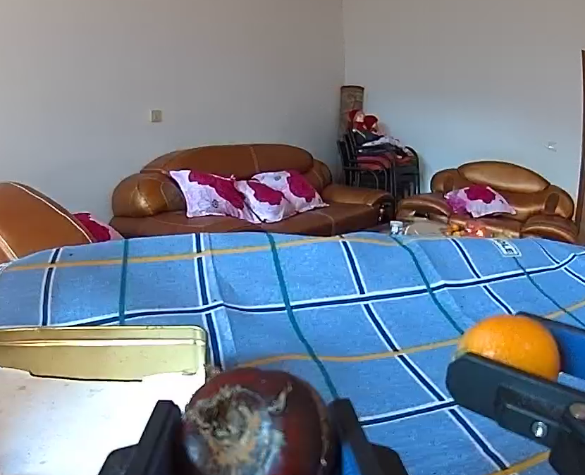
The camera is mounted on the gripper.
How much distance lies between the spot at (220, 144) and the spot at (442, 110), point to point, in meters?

About 2.308 meters apart.

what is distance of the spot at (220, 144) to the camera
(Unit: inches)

Close to 131.2 inches.

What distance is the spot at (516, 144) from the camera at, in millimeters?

The spot at (516, 144) sits about 3748 millimeters away.

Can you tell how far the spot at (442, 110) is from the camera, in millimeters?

Roughly 4105 millimeters.

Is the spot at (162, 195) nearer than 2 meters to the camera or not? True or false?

false

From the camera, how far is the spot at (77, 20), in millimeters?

2210 millimeters, roughly.

